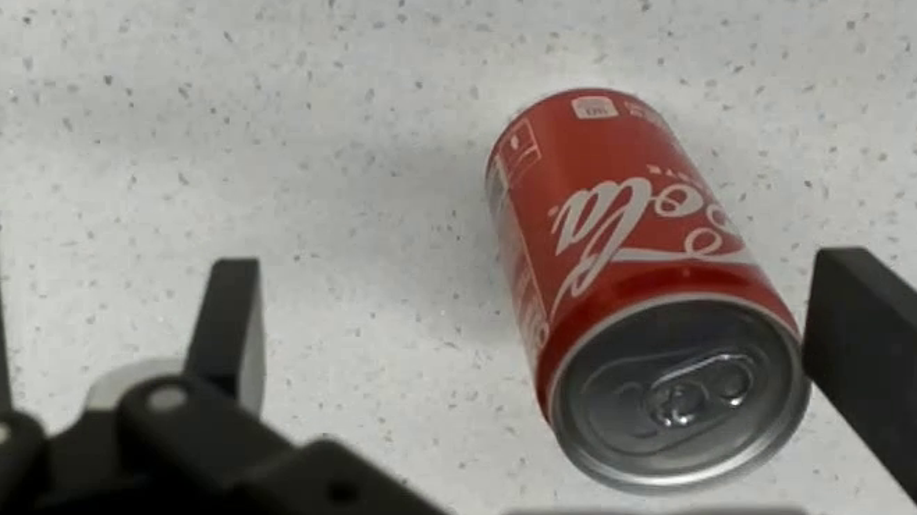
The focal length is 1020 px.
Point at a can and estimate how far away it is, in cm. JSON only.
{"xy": [658, 329], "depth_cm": 20.6}
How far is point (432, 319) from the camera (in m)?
0.330
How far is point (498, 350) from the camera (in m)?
0.336
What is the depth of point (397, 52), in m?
0.286
